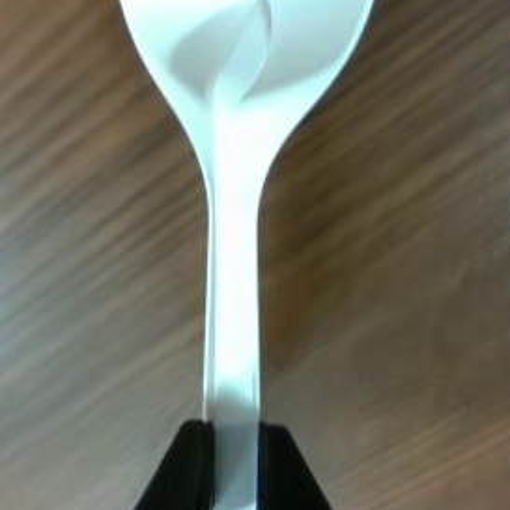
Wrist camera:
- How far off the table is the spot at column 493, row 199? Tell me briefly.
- It's 0.0 in up.
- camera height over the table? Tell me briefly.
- The camera is at 3.7 in.
